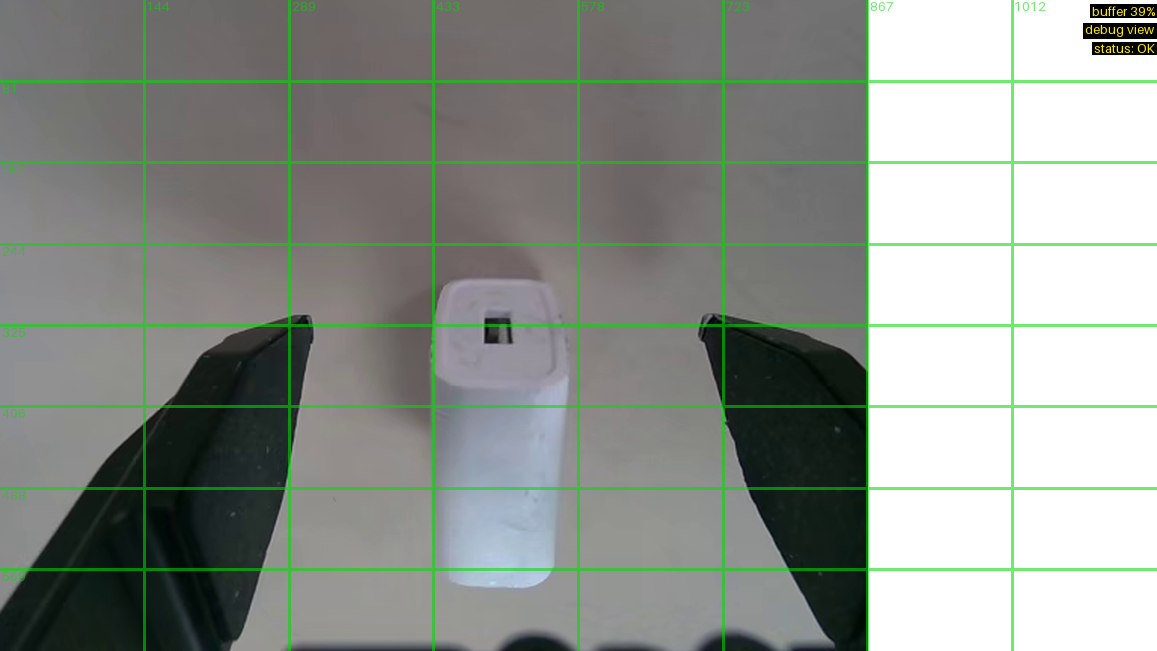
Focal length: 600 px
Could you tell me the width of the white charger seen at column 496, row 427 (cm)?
2.2 cm
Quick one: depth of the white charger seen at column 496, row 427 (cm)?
9.5 cm
